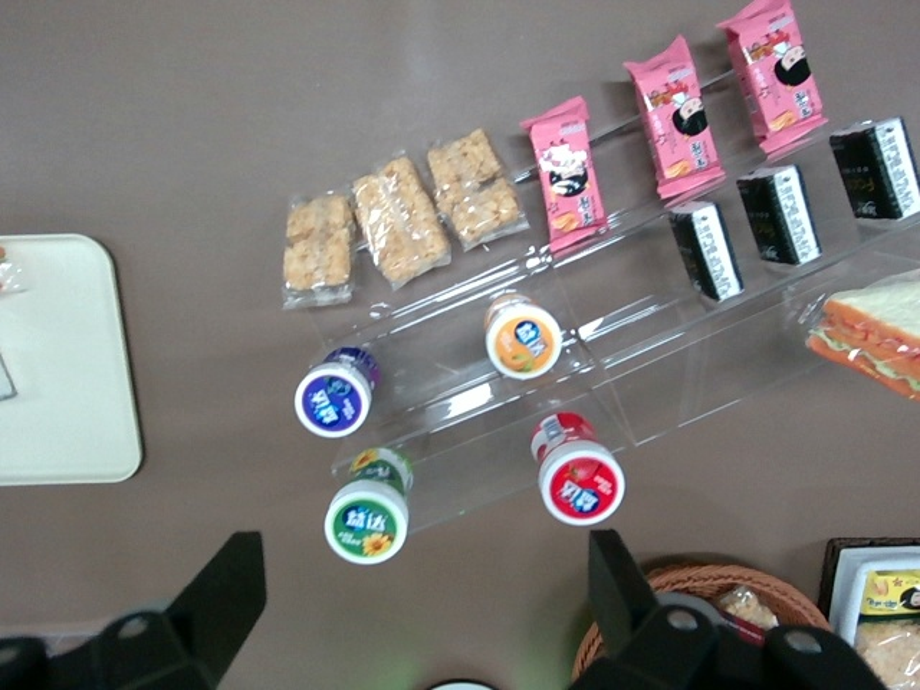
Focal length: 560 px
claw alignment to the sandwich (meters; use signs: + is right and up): +0.287, +0.034
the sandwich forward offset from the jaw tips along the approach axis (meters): 0.234
